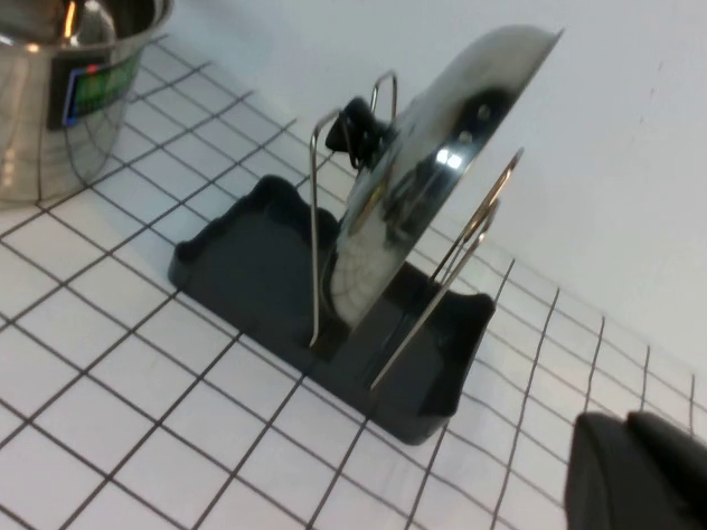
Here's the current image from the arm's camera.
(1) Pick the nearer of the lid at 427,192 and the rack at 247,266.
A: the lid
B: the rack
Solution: A
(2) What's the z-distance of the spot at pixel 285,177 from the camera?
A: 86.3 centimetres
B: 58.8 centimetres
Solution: B
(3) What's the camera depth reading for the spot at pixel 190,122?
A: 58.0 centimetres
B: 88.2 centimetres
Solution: A
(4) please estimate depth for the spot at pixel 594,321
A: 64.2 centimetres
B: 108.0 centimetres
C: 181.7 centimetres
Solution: A
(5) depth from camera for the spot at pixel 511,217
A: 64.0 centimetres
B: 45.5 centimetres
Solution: A
